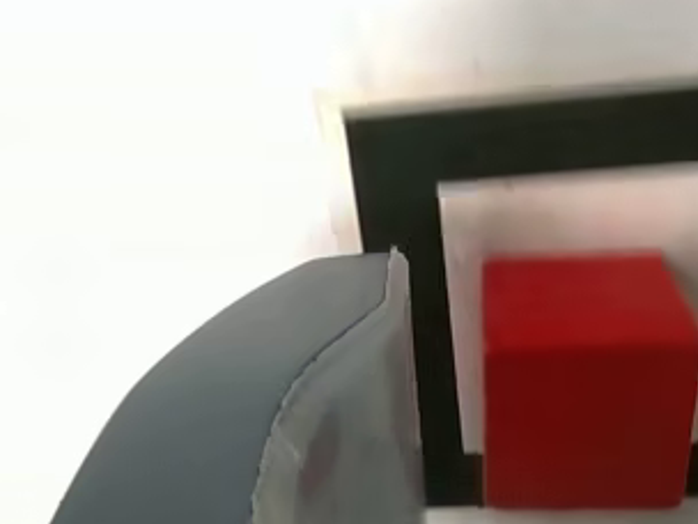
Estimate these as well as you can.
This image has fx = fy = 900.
What's the range from the camera to point (x=664, y=74)? Tell me briefly.
Depth: 7.0 in.
If you measured straight from point (x=331, y=205) to point (x=26, y=155) with a ruler, what would you get? Tell me briefly.
2.7 in
Would point (x=258, y=207) be more than 4 in from the camera in this shot? Yes or no?
Yes
